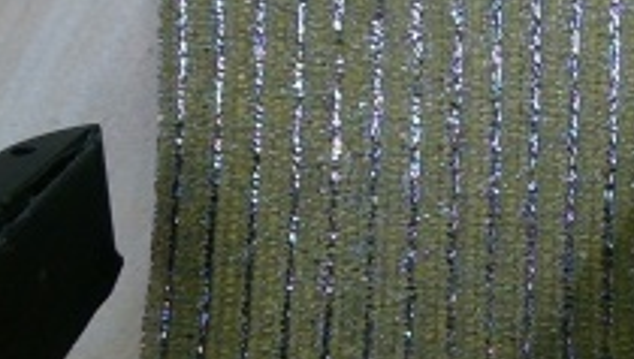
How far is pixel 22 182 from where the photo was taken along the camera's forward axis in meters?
0.077

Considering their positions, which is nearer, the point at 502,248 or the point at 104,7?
the point at 502,248

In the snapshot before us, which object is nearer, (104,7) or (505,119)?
(505,119)

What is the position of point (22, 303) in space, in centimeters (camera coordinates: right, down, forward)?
(-3.1, 1.3, 7.5)

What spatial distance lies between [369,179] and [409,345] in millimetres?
26

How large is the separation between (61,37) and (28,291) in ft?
0.206

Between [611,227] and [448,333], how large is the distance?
0.029m

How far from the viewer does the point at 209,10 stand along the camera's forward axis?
10.3 centimetres

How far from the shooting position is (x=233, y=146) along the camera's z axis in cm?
10.2

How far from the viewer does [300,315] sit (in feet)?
0.335

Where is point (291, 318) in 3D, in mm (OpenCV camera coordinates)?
(-4, 21, 102)

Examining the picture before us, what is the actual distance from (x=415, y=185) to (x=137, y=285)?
4.7 centimetres

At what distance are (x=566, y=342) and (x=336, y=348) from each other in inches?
1.35

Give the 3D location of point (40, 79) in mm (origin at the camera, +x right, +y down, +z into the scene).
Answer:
(-51, -19, 124)

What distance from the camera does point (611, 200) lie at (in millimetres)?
97

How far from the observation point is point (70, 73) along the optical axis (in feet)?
0.404

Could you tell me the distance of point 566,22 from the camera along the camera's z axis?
0.097m

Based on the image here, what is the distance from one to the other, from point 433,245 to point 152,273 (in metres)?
0.044

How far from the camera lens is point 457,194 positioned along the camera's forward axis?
0.099 meters

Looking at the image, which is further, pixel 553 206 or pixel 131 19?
pixel 131 19

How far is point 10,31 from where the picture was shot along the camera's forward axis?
0.406 feet
